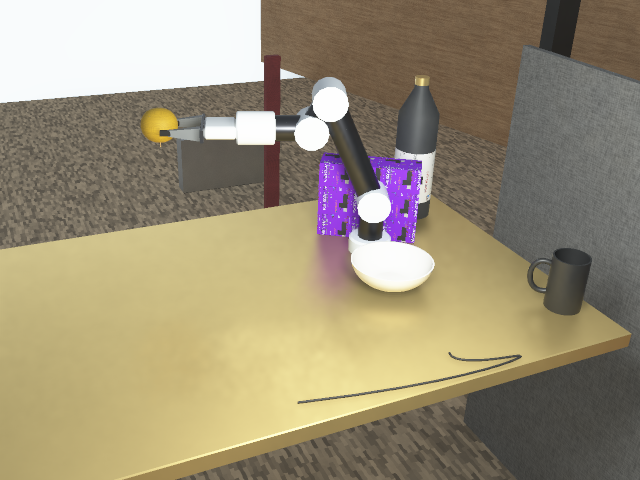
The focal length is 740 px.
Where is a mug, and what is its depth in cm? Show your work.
Position in the image: (563, 280)
Endpoints: (549, 310), (563, 248)
Apparent span = sqrt((563 - 549)**2 + (310 - 248)**2) = 64 px
Real span ~ 11.3 cm
Depth = focal length * real span / apparent span = 740 * 11.3 / 64 = 130.7 cm
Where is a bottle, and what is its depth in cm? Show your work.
Position in the image: (419, 136)
Endpoints: (396, 144), (435, 149)
Apparent span = sqrt((435 - 396)**2 + (149 - 144)**2) = 39 px
Real span ~ 8.3 cm
Depth = focal length * real span / apparent span = 740 * 8.3 / 39 = 157.5 cm
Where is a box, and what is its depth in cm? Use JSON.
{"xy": [343, 197], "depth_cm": 151.5}
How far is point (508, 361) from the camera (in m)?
1.174
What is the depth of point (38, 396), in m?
1.064
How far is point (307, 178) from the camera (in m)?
4.092
